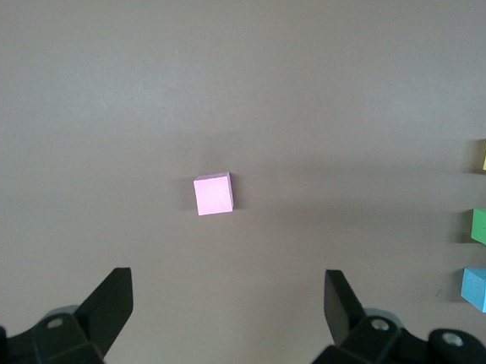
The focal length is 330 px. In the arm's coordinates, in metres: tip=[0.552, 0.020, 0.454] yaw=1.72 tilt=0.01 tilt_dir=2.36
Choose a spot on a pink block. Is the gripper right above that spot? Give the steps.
Pink block: at (213, 188)
Where the gripper would land: (240, 178)
Offset right in the image ~ -0.047 m
Offset up in the image ~ -0.010 m
Image right, in the arm's axes = (cos(yaw), sin(yaw)) = (cos(1.72), sin(1.72)) = (-0.149, 0.989)
Image up, in the arm's axes = (-sin(yaw), cos(yaw)) = (-0.989, -0.149)
Move = offset right * image right + offset up * image up = -0.047 * (-0.149, 0.989) + (-0.010) * (-0.989, -0.149) = (0.017, -0.045) m
New position = tip + move = (0.552, 0.020) + (0.017, -0.045) = (0.569, -0.025) m
Distance to move = sqrt(0.017**2 + (-0.045)**2) = 0.048 m
Lined up (within 0.02 m)? 0.048 >= 0.02, so no
